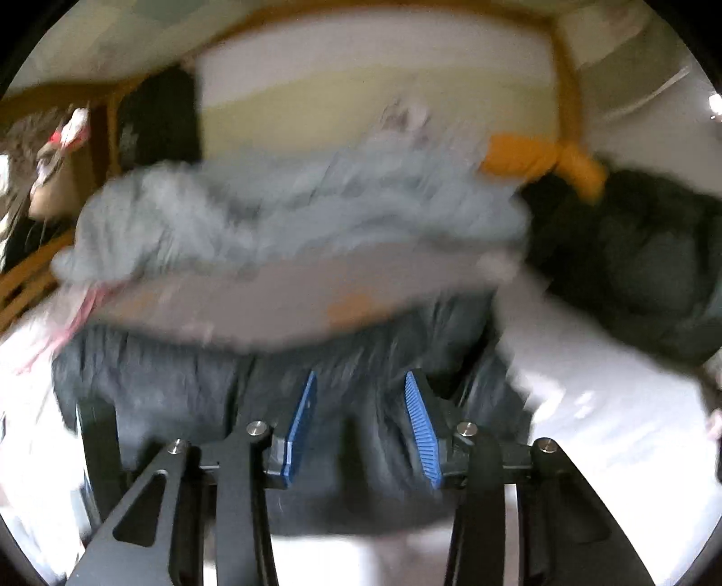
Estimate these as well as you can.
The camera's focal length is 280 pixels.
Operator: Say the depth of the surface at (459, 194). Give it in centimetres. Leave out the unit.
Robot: 56.6
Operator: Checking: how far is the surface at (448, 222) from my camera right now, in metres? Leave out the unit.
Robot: 0.587
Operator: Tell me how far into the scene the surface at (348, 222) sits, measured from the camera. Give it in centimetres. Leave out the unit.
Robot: 63.7
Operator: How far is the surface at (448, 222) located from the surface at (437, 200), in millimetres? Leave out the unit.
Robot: 55
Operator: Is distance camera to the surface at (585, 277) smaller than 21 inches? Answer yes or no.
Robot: Yes
